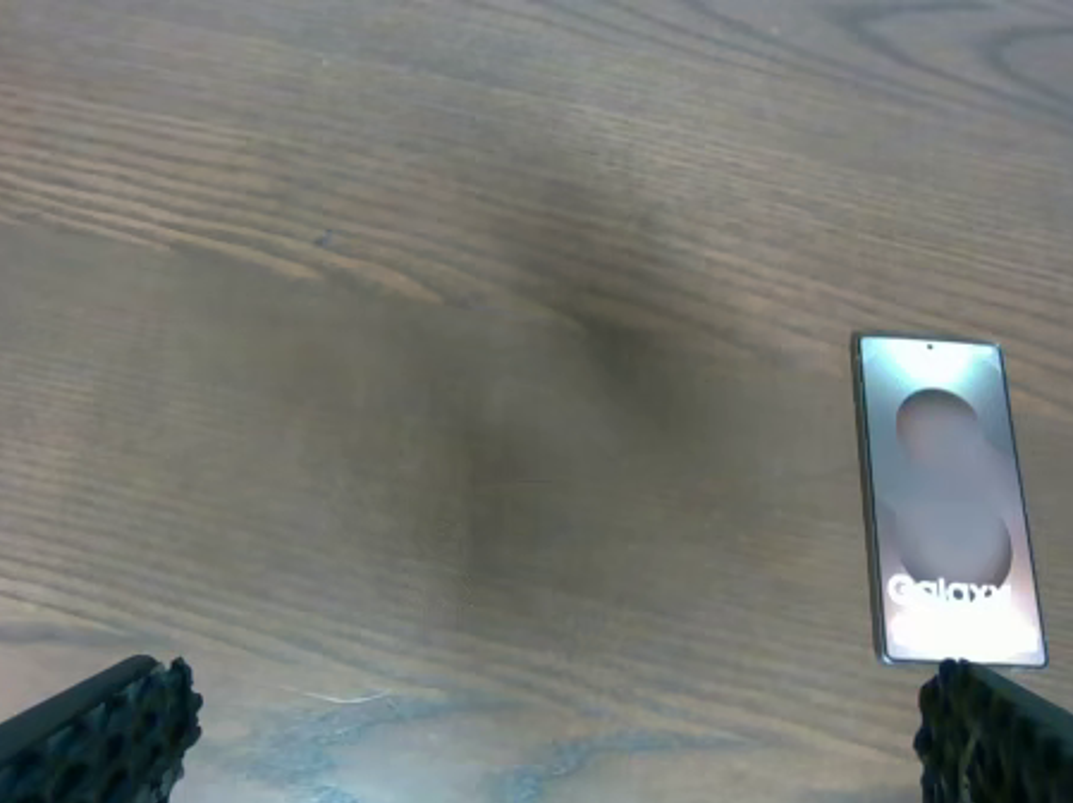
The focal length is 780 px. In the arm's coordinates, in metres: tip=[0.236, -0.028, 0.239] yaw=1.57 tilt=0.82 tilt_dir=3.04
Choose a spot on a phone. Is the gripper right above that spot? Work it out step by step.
Phone: pixel (947, 526)
Where the gripper would land: (491, 720)
Error right in the image ≈ 0.217 m
Error up in the image ≈ 0.089 m
Image right, in the arm's axes = (cos(yaw), sin(yaw)) = (cos(1.57), sin(1.57)) = (0.001, 1.000)
Image up, in the arm's axes = (-sin(yaw), cos(yaw)) = (-1.000, 0.001)
Move = error right * image right + error up * image up = 0.217 * (0.001, 1.000) + 0.089 * (-1.000, 0.001) = (-0.089, 0.217) m
Target = tip + move = (0.236, -0.028) + (-0.089, 0.217) = (0.147, 0.189) m
Distance to move = sqrt((-0.089)^2 + 0.217^2) = 0.235 m
Lined up (within 0.02 m)? 0.235 >= 0.02, so no
